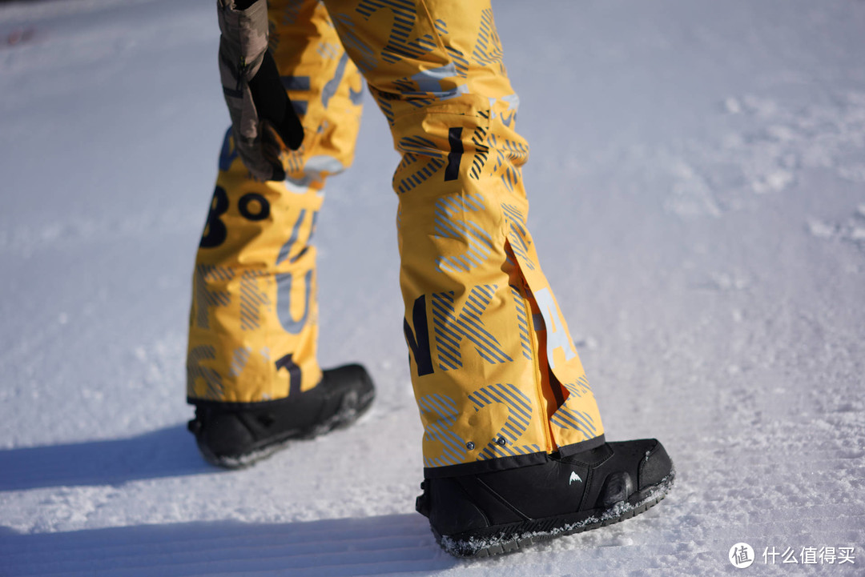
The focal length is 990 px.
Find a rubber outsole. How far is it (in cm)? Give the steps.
Pixel: (550, 525)
Endpoints: (446, 551), (671, 487)
Size in pixels = sqrt((671 - 446)^2 + (551 - 487)^2) = 234 px
True size: about 27.9 cm
Distance from the camera = focal length * true size / size in pixels = 990 * 27.9 / 234 = 118.0 cm
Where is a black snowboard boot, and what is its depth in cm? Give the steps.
Pixel: (545, 498)
Endpoints: (431, 523), (673, 470)
Size in pixels = sqrt((673 - 431)^2 + (523 - 470)^2) = 248 px
True size: about 29.6 cm
Distance from the camera = focal length * true size / size in pixels = 990 * 29.6 / 248 = 118.2 cm
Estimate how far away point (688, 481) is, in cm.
132.1
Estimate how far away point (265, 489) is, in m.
1.502
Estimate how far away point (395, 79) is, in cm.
119.2
